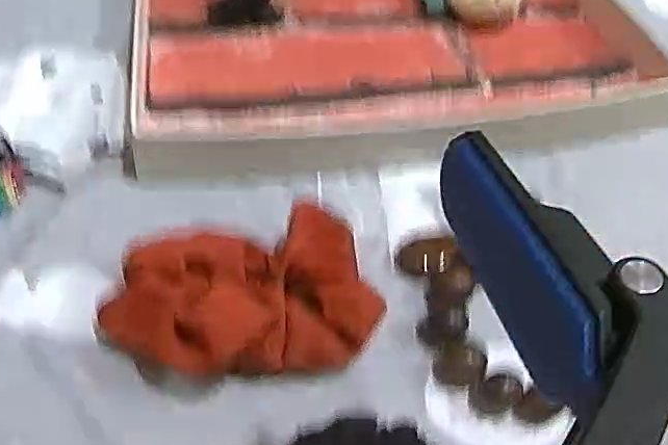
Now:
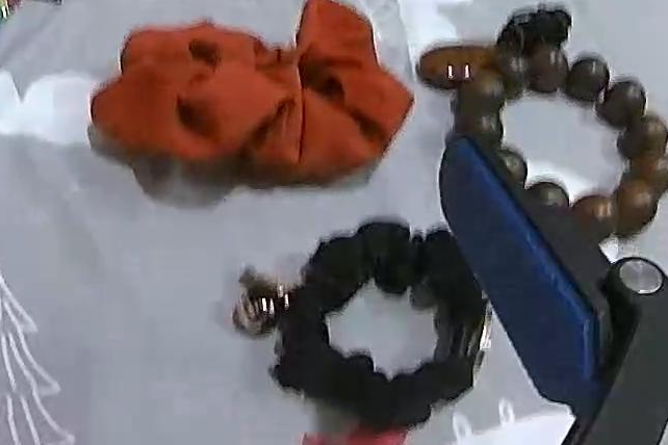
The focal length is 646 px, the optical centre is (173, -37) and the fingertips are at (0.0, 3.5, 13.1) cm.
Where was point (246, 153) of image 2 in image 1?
[234, 361]
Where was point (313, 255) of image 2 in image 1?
out of view
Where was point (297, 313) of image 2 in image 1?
out of view
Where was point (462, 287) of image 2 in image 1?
out of view
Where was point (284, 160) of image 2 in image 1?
[269, 365]
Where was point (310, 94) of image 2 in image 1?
[293, 303]
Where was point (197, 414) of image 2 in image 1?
out of view
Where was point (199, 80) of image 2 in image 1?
[195, 301]
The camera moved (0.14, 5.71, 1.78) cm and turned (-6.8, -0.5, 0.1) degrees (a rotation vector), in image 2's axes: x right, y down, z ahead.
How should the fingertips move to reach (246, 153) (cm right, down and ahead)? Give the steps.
Same point in image 1: (234, 361)
Lens distortion: too large to triangulate
Depth ≈ 19.6 cm
Right of the camera ≈ 2.3 cm
Down from the camera ≈ 6.0 cm
Offset = (right, down, depth) - fingertips = (2.3, 6.0, 19.6) - (0.0, 3.5, 13.1) = (2.3, 2.5, 6.5) cm
Between the fingers? no
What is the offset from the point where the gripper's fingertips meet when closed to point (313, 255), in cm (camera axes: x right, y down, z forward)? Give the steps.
Same point in image 1: out of view, so can't triangulate
Depth ≈ 17.2 cm
Right of the camera ≈ 4.1 cm
Down from the camera ≈ 8.6 cm
Offset = (right, down, depth) - fingertips = (4.1, 8.6, 17.2) - (0.0, 3.5, 13.1) = (4.1, 5.1, 4.1) cm
Between the fingers? no
